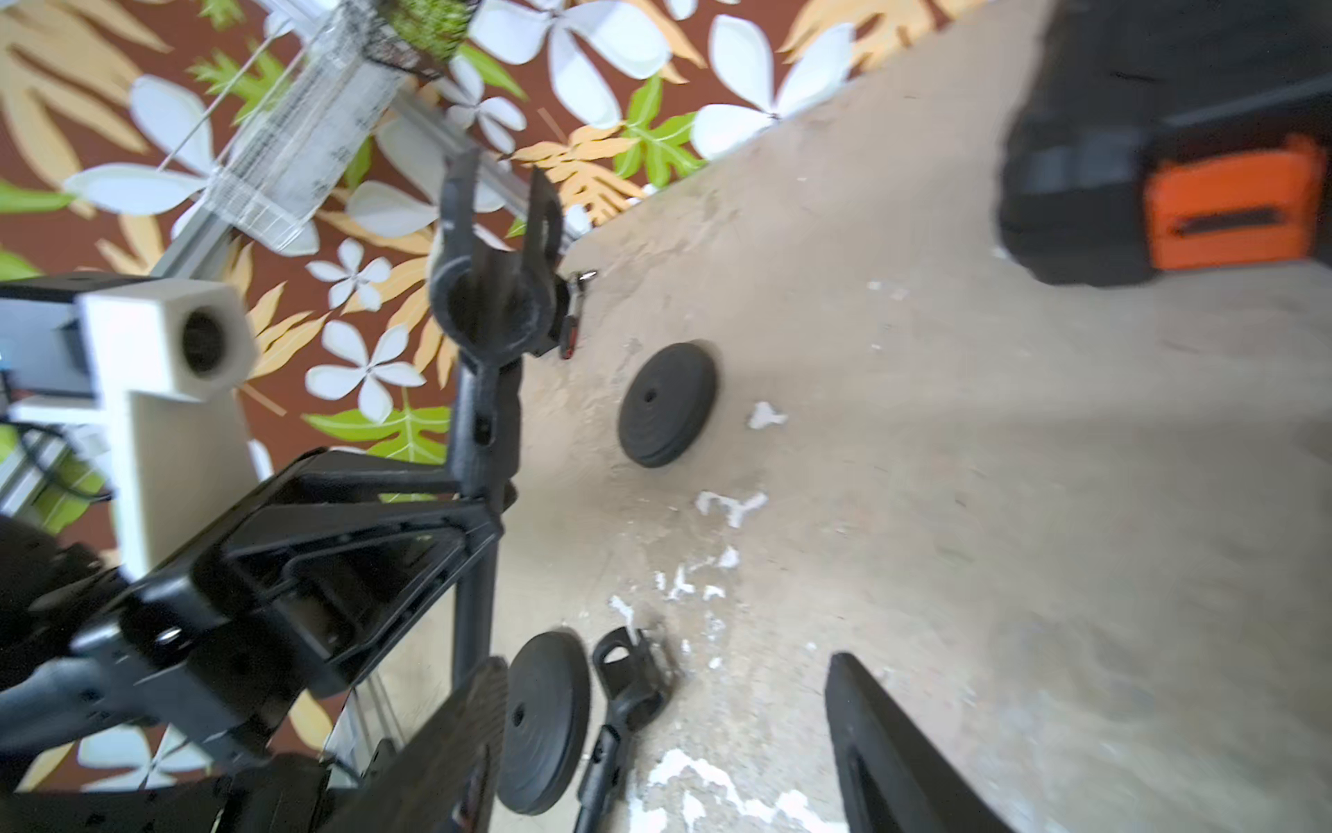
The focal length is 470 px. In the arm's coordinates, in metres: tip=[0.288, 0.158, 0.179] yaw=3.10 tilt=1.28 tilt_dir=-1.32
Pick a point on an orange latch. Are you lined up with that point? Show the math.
Orange latch: at (1214, 198)
Going straight down, the gripper lands at: (953, 762)
Error right in the picture ≈ 0.154 m
Error up in the picture ≈ 0.137 m
Picture right, in the arm's axes = (cos(yaw), sin(yaw)) = (cos(3.10), sin(3.10)) = (-0.999, 0.042)
Picture up, in the arm's axes = (-sin(yaw), cos(yaw)) = (-0.042, -0.999)
Move = error right · picture right + error up · picture up = 0.154 · (-0.999, 0.042) + 0.137 · (-0.042, -0.999) = (-0.160, -0.130) m
Goal = tip + move = (0.288, 0.158) + (-0.160, -0.130) = (0.128, 0.028) m
Length of the move = √((-0.160)² + (-0.130)²) = 0.206 m
Lined up (within 0.02 m)? 0.206 ≥ 0.02, so no
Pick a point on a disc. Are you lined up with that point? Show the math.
Disc: at (673, 391)
Going straight down, the gripper lands at: (953, 762)
Error right in the picture ≈ -0.124 m
Error up in the picture ≈ 0.246 m
Picture right, in the arm's axes = (cos(yaw), sin(yaw)) = (cos(3.10), sin(3.10)) = (-0.999, 0.042)
Picture up, in the arm's axes = (-sin(yaw), cos(yaw)) = (-0.042, -0.999)
Move = error right · picture right + error up · picture up = -0.124 · (-0.999, 0.042) + 0.246 · (-0.042, -0.999) = (0.114, -0.251) m
Goal = tip + move = (0.288, 0.158) + (0.114, -0.251) = (0.402, -0.093) m
Length of the move = √(0.114² + (-0.251)²) = 0.276 m
Lined up (within 0.02 m)? 0.276 ≥ 0.02, so no
